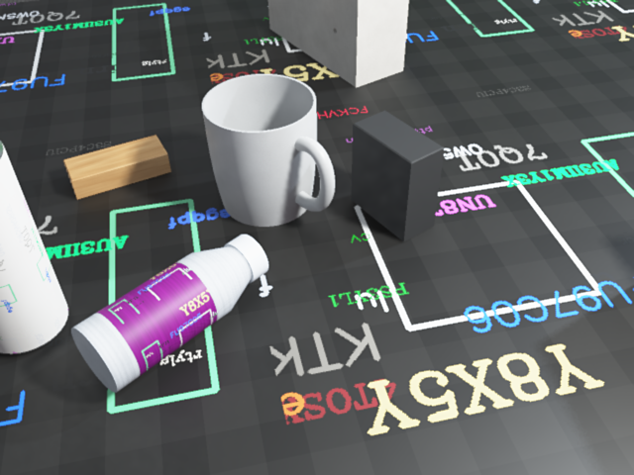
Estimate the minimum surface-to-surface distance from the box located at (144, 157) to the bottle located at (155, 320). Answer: ~0.132 m
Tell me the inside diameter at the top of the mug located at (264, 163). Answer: ~0.076 m
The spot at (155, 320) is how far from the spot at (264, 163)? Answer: ~0.135 m
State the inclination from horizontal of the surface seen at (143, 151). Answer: ~0 degrees
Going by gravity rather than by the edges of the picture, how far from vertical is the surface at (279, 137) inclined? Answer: ~0 degrees
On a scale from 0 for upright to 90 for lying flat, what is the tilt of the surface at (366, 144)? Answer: ~0 degrees
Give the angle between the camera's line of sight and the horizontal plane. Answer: ~42 degrees
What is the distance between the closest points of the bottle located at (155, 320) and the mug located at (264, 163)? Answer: ~0.041 m
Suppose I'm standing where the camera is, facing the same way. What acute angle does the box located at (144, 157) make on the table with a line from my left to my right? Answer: ~27 degrees
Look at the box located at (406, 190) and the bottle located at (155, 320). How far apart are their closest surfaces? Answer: ~0.102 m
